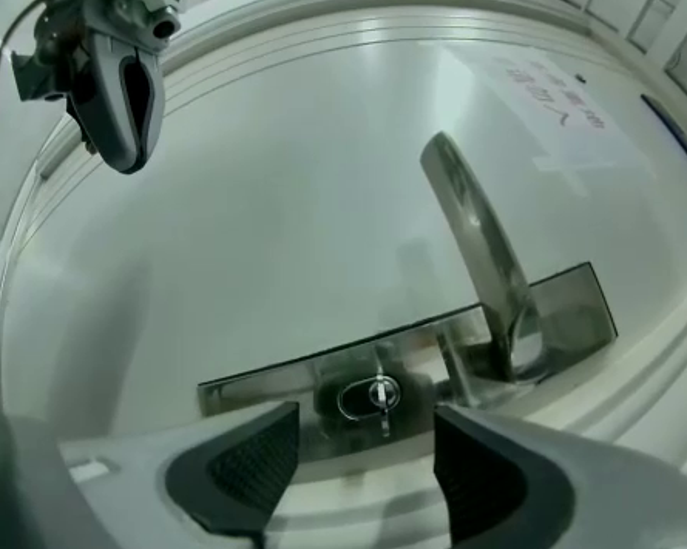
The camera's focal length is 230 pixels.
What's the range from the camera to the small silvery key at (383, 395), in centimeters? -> 12.5 cm.
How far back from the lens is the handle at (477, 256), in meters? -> 0.093 m.
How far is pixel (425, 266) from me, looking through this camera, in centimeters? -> 15.6 cm.
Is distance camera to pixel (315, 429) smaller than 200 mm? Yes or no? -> Yes.
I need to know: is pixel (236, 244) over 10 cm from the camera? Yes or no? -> Yes.
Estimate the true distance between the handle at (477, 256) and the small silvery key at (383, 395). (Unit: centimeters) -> 9.3 cm.
